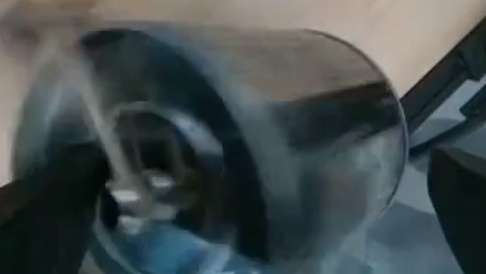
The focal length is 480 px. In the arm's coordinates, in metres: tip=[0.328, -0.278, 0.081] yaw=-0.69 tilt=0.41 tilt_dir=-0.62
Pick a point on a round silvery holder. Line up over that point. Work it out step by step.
Round silvery holder: at (210, 172)
Where the gripper would land: (270, 171)
Offset right in the image ≈ -0.014 m
Offset up in the image ≈ 0.001 m
Image right, in the arm's axes = (cos(yaw), sin(yaw)) = (cos(-0.69), sin(-0.69)) = (0.771, -0.637)
Image up, in the arm's axes = (-sin(yaw), cos(yaw)) = (0.637, 0.771)
Move = offset right × image right + offset up × image up = -0.014 × (0.771, -0.637) + 0.001 × (0.637, 0.771) = (-0.010, 0.010) m
Target = tip + move = (0.328, -0.278) + (-0.010, 0.010) = (0.318, -0.268) m
Distance to move = √((-0.010)² + 0.010²) = 0.014 m
Lined up before moving (within 0.02 m)? 0.014 < 0.02, so yes
